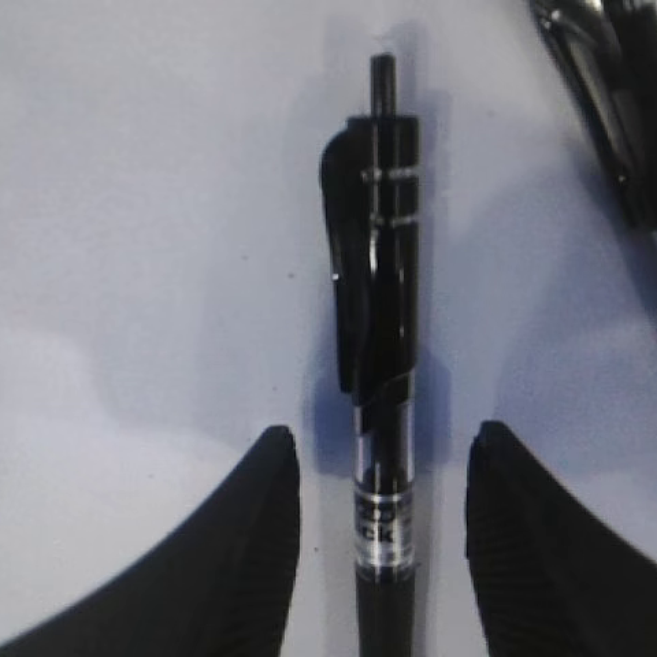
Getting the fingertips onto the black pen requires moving one millimetre to the right, twenty-three millimetres up and one millimetre forward.
